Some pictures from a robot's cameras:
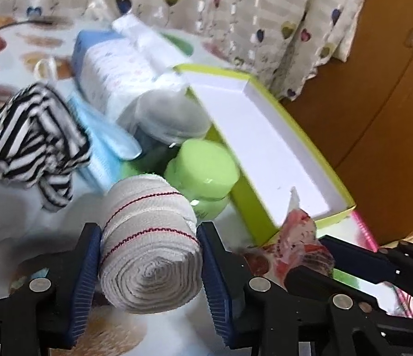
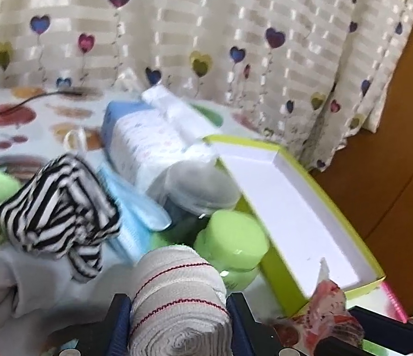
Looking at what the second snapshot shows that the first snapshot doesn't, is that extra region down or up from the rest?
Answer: Up.
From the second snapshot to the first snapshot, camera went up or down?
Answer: Down.
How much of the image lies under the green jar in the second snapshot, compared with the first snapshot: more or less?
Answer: Less.
